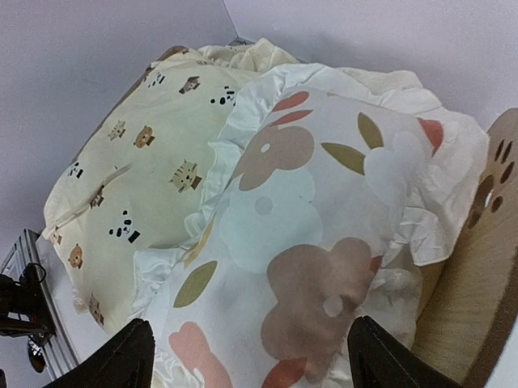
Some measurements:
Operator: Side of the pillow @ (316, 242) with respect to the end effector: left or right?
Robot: Right.
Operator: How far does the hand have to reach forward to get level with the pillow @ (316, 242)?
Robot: 4.6 cm.
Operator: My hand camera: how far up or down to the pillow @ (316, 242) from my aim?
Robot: Up by 0.9 cm.
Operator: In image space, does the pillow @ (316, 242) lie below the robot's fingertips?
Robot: No.
